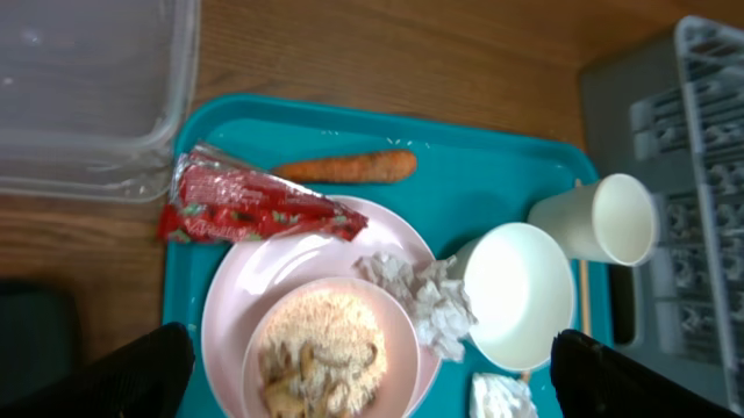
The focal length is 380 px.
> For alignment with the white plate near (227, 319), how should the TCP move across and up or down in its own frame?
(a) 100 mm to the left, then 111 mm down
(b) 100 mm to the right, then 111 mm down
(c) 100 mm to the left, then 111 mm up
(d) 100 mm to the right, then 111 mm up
a
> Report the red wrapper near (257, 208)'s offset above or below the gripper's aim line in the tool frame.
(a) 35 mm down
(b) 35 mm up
a
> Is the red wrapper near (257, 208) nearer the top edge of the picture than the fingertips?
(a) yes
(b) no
a
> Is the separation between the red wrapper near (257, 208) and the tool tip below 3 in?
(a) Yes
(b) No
b
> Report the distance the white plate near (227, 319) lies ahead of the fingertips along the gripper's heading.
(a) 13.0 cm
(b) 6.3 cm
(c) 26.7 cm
a
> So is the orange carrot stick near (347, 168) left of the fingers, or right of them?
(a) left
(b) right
a
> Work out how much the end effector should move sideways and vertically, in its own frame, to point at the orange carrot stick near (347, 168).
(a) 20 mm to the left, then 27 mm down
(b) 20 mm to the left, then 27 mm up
a
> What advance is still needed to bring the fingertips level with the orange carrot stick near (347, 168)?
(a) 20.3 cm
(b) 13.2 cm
a
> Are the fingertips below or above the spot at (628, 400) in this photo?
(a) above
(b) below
a
